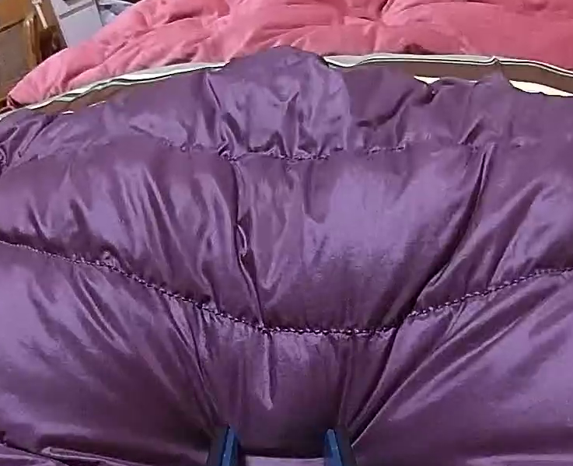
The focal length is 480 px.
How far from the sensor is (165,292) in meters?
0.130

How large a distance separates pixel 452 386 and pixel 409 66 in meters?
0.353

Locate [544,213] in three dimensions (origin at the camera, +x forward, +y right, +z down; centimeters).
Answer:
(12.8, 7.6, -0.9)

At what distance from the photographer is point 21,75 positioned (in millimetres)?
1332

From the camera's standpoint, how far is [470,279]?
122mm

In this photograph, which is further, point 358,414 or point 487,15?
point 487,15

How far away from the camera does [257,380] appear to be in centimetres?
11.9

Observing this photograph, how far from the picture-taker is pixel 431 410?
0.108 meters

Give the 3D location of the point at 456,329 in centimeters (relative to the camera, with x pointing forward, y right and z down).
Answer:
(11.6, 4.4, 2.4)

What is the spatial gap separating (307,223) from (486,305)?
2.13 inches

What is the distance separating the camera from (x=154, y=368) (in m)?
0.118

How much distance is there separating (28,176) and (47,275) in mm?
51

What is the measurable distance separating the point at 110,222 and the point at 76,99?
17.06 inches

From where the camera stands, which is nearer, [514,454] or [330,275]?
[514,454]

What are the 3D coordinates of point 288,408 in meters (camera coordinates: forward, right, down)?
(0.117, 0.001, 0.045)

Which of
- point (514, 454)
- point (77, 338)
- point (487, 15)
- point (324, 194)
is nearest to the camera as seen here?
point (514, 454)

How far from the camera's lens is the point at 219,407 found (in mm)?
118

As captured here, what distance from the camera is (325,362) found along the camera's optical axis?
119 mm

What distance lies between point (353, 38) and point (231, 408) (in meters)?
0.532

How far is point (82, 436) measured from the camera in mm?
108

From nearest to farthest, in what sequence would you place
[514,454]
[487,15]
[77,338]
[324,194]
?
[514,454] → [77,338] → [324,194] → [487,15]

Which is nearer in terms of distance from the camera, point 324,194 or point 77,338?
point 77,338

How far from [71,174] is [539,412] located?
16.2cm
